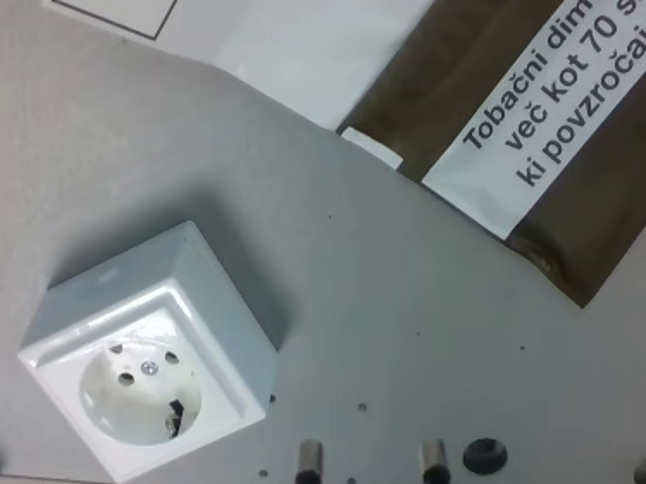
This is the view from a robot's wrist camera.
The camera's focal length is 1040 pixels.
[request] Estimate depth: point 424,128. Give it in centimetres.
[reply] 36
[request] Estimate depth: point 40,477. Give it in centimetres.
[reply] 43
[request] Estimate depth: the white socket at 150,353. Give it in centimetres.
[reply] 36
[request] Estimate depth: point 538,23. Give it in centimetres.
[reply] 34
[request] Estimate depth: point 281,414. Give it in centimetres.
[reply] 41
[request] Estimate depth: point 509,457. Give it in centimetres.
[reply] 42
